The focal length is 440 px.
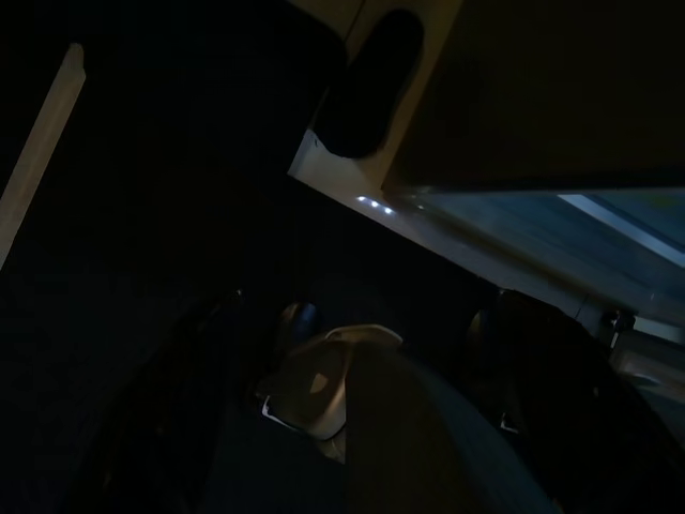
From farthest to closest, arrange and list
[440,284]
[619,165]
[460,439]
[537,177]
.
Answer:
[440,284]
[537,177]
[619,165]
[460,439]

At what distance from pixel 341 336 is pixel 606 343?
59.7cm

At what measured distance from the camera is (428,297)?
72.4 cm

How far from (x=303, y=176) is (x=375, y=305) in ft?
0.764

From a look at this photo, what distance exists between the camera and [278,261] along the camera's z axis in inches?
25.75

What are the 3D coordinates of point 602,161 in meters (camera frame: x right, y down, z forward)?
(0.166, -0.061, 0.281)

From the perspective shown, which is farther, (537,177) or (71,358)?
(71,358)

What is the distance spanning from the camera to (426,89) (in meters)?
0.647

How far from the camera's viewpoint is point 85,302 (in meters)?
0.595

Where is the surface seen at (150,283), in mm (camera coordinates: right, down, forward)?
(-277, 39, 614)

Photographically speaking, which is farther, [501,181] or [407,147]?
[407,147]

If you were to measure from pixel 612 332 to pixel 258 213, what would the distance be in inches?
24.68

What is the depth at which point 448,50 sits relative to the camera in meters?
0.614

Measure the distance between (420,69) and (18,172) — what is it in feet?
1.864

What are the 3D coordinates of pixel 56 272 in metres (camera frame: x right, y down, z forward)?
(-0.390, 0.022, 0.582)

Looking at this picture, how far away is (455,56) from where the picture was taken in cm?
58.2

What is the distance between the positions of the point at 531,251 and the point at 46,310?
68.8cm

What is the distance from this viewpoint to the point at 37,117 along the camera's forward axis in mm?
555

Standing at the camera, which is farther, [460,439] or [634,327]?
[634,327]

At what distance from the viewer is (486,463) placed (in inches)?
5.65

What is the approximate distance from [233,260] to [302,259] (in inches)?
3.97

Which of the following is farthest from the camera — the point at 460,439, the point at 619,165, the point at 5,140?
the point at 5,140

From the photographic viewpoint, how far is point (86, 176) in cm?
57.9
